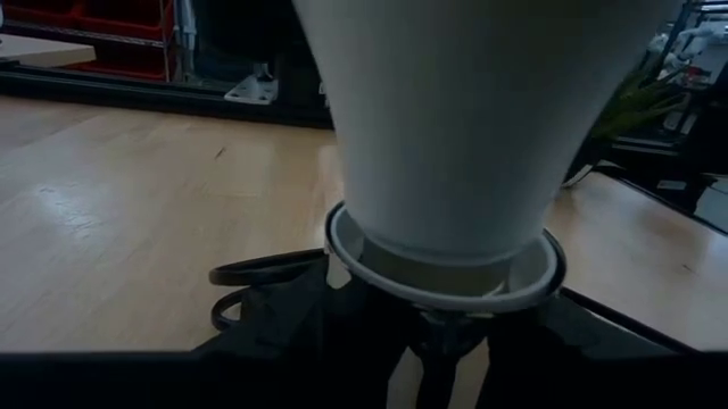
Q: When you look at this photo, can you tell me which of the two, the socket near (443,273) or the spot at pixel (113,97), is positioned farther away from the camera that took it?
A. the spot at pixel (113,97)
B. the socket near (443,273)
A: A
